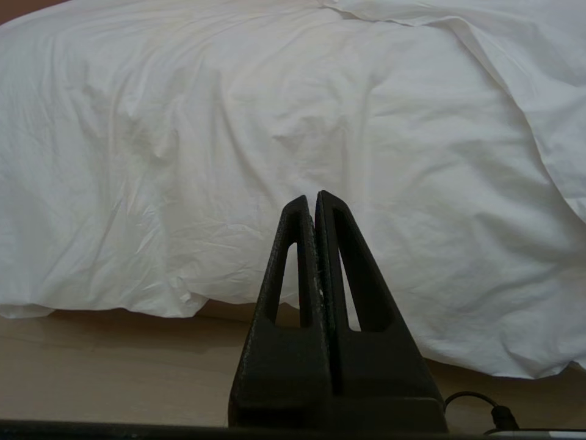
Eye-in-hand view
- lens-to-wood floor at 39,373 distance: 81.3 cm
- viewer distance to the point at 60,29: 61.9 cm
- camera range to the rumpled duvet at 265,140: 49.7 cm
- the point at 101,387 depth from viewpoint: 78.7 cm
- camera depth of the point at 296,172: 50.7 cm
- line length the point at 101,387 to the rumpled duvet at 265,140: 63.5 cm
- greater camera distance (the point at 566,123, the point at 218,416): the point at 218,416
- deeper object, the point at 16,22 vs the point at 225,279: the point at 16,22
